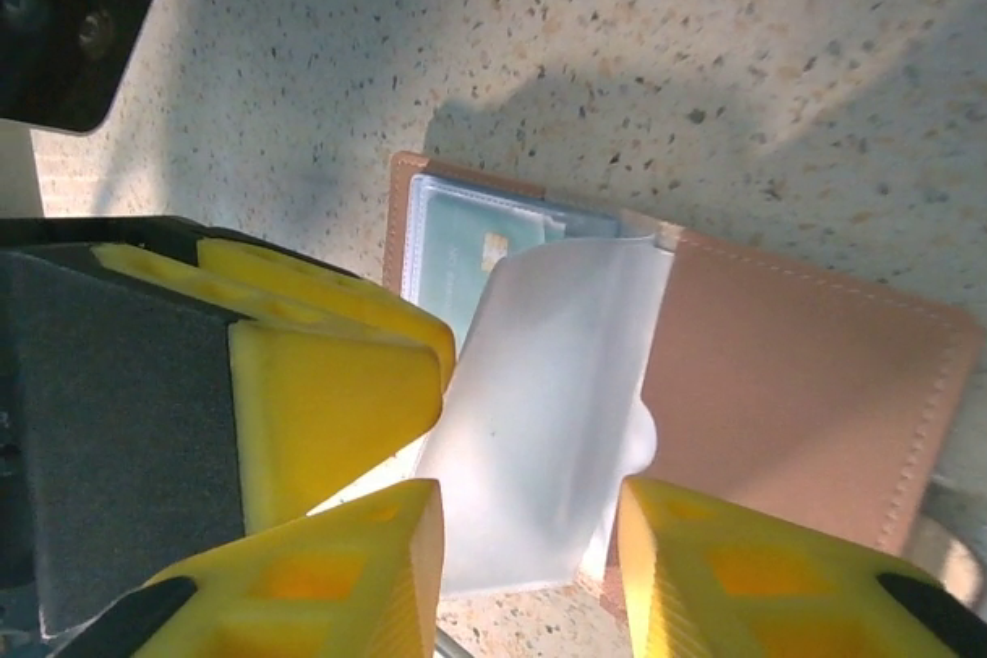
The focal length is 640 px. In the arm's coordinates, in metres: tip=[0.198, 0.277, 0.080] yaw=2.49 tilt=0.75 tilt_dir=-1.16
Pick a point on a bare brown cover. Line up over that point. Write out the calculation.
Bare brown cover: pixel (794, 384)
Spot straight below the gripper: (710, 399)
Offset right in the picture ≈ 0.017 m
Offset up in the picture ≈ 0.007 m
Picture right, in the arm's axes = (cos(yaw), sin(yaw)) = (cos(2.49), sin(2.49)) = (-0.795, 0.606)
Picture up, in the arm's axes = (-sin(yaw), cos(yaw)) = (-0.606, -0.795)
Move = offset right × picture right + offset up × picture up = 0.017 × (-0.795, 0.606) + 0.007 × (-0.606, -0.795) = (-0.018, 0.005) m
New position = tip + move = (0.198, 0.277) + (-0.018, 0.005) = (0.180, 0.282) m
Distance to move = √((-0.018)² + 0.005²) = 0.019 m
Already lined up (within 0.02 m)? 0.019 < 0.02, so yes
